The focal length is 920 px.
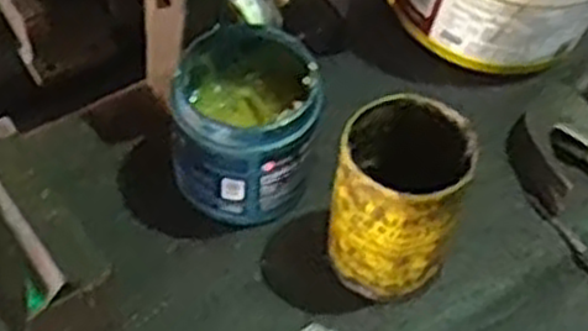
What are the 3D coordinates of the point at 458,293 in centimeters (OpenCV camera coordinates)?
(10.6, 8.3, 59.1)

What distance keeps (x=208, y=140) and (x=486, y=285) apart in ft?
0.675

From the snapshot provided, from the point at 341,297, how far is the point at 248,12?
19.4 cm

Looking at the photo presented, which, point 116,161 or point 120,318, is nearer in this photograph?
point 120,318

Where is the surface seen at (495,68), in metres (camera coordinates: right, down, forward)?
(0.156, -0.075, 0.711)

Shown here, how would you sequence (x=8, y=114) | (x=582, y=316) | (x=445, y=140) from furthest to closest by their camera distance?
(x=8, y=114) > (x=582, y=316) > (x=445, y=140)

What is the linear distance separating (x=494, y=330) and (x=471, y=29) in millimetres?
230

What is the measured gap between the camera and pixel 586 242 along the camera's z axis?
2.032ft

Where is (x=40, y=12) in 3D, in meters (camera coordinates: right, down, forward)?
(-0.235, -0.141, 0.848)

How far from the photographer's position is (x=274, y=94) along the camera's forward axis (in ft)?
2.038

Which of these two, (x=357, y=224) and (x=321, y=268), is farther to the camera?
(x=321, y=268)

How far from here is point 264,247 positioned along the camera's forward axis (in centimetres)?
60.6

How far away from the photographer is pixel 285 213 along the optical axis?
0.611m

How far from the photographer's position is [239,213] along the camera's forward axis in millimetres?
598

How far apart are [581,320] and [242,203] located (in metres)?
0.230

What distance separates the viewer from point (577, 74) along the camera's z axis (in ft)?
2.247

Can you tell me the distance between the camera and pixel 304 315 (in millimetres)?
573

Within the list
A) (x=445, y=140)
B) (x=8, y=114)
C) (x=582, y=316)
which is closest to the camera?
(x=445, y=140)

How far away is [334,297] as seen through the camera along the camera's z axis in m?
0.584

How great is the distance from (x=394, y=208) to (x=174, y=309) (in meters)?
0.162

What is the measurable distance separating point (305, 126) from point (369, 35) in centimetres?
32.6

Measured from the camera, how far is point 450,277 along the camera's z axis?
59.5 centimetres

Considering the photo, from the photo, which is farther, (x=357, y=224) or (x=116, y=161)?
(x=116, y=161)
